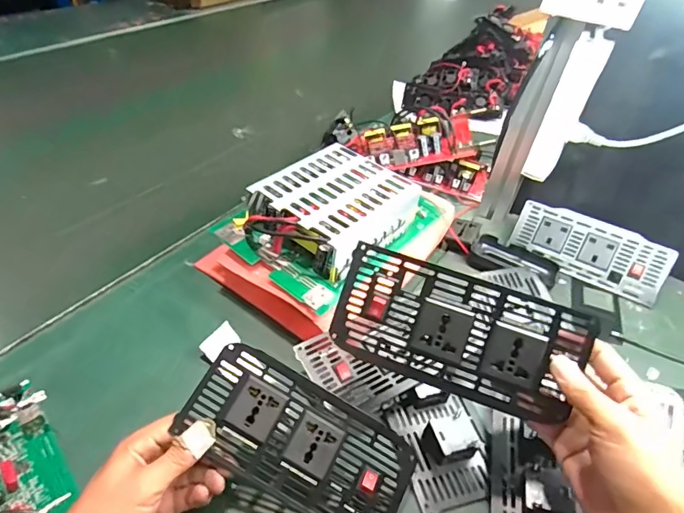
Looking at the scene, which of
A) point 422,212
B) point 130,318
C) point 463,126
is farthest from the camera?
point 463,126

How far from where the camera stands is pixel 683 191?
1.894 ft

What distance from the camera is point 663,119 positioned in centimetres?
53.7

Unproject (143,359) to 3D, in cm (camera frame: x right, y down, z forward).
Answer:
(-20.4, 10.5, 45.1)

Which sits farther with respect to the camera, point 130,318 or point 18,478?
point 130,318

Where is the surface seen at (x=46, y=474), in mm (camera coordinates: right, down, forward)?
(-250, 184, 368)

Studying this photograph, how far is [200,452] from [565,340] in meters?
0.293

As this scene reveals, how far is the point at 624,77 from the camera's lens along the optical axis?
1.809 ft

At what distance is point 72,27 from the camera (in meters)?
1.228

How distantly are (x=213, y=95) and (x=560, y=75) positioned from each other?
5.347ft

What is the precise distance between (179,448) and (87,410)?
135 millimetres

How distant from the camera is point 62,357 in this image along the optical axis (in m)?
0.436

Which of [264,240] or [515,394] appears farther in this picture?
[264,240]

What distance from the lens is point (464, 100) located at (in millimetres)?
911

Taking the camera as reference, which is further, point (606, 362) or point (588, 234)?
point (588, 234)

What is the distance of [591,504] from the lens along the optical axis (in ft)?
0.976

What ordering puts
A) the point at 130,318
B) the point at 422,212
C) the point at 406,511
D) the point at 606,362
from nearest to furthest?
the point at 606,362, the point at 406,511, the point at 130,318, the point at 422,212

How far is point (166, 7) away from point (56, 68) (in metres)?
0.388

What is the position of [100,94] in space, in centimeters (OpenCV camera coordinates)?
(-78.2, -52.4, 141.8)

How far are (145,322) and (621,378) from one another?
44.2cm

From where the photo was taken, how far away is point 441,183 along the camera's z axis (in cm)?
74.8

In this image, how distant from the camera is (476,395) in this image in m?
0.351

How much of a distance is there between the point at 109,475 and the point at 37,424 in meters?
0.135
